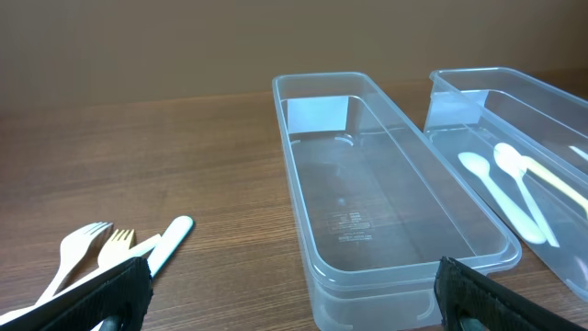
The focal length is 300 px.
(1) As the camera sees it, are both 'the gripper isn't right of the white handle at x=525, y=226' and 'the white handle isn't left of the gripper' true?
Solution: yes
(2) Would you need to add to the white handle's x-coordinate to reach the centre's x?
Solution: no
